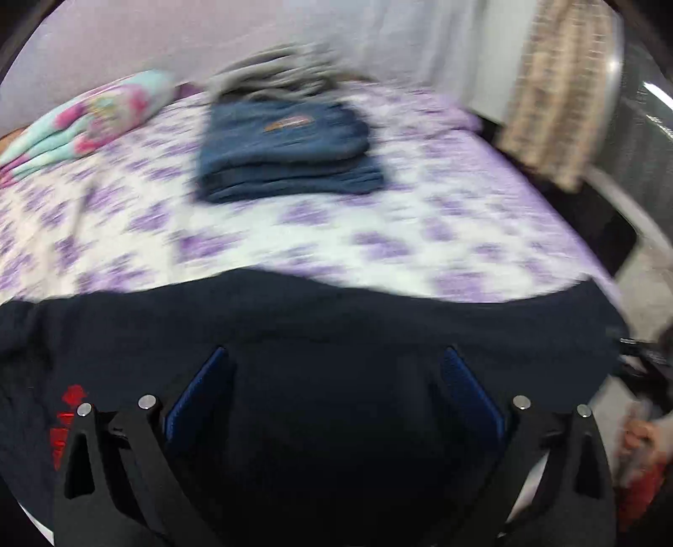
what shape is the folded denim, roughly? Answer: It's roughly rectangular with soft, rounded edges.
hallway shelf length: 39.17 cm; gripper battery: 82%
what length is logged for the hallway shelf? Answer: 39.17 cm
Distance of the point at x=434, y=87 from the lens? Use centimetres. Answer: It's roughly 71.3 cm from the lens.
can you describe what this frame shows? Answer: A gripper is at a bed with a purple-and-white floral sheet, with a dark garment spread in front, folded denim and grey cloth behind it, and a colorful blanket at the left.
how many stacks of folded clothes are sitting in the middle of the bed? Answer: just one
